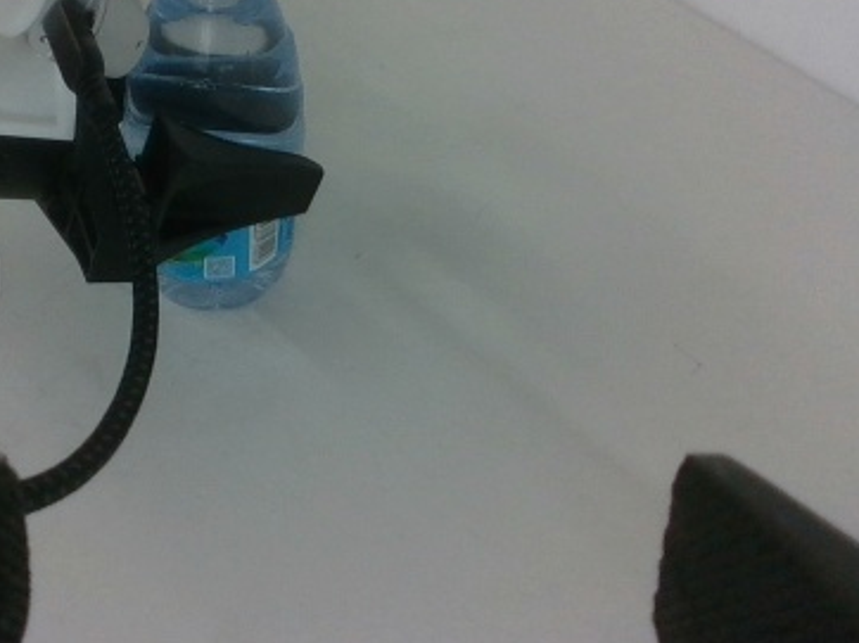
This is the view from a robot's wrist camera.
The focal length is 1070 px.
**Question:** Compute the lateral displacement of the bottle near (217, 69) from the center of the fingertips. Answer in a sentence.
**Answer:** I need to move sideways to line up with the bottle near (217, 69), and the move is 3.2 cm to the left.

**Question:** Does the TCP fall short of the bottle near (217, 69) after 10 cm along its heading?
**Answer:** yes

